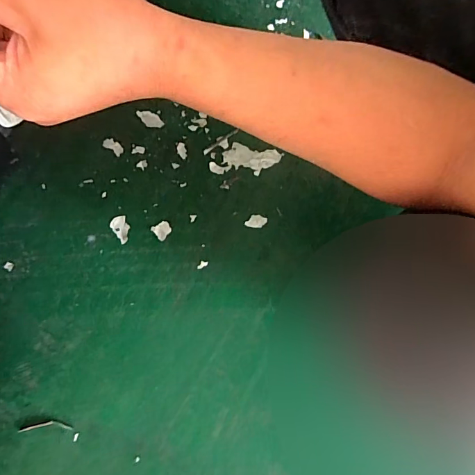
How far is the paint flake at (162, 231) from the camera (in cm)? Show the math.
Edges: (152, 226), (164, 240)
Physical span ≈ 3.3 cm
Span in the image = sqrt((164 - 152)^2 + (240 - 226)^2) = 18 px
Focal length ≈ 390 px
Depth = focal length * physical span / span in the image = 390 * 3.3 / 18 = 71.5 cm
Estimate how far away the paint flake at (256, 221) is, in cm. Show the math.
Edges: (244, 222), (267, 221)
Physical span ≈ 4.0 cm
Span in the image = sqrt((267 - 244)^2 + (222 - 221)^2) = 23 px
Depth = focal length * physical span / span in the image = 390 * 4.0 / 23 = 67.8 cm
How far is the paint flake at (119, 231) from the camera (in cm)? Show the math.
Edges: (113, 218), (127, 240)
Physical span ≈ 4.6 cm
Span in the image = sqrt((127 - 113)^2 + (240 - 218)^2) = 26 px
Depth = focal length * physical span / span in the image = 390 * 4.6 / 26 = 69.0 cm
